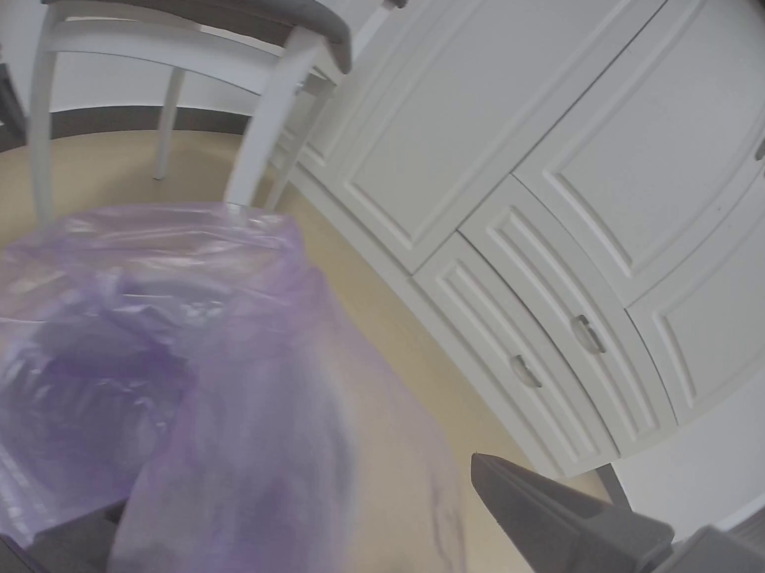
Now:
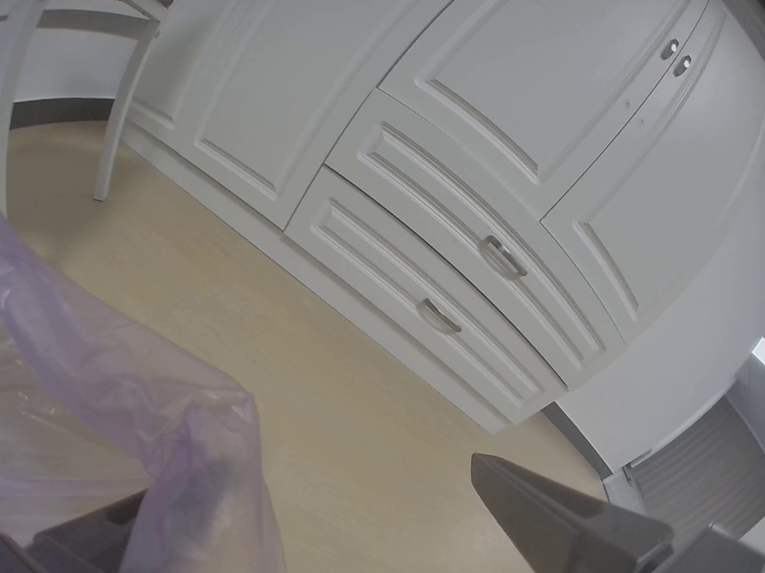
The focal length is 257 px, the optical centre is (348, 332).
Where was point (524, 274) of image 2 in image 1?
[603, 351]
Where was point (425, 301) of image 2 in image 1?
[517, 356]
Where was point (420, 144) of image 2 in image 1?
[538, 229]
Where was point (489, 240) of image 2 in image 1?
[580, 318]
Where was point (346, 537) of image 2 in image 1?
[423, 523]
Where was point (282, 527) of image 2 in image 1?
[386, 503]
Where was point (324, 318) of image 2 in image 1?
[432, 352]
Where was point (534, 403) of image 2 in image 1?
[589, 462]
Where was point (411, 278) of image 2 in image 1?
[511, 336]
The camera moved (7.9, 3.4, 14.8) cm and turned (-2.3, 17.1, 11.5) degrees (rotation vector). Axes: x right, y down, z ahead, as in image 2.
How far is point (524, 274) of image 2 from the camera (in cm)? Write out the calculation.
Match in image 1: (603, 351)
Lens distortion: too large to triangulate
Depth by eye ≈ 44.2 cm
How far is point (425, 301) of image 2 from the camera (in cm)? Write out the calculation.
Match in image 1: (517, 356)
Lens distortion: too large to triangulate
Depth by eye ≈ 54.2 cm
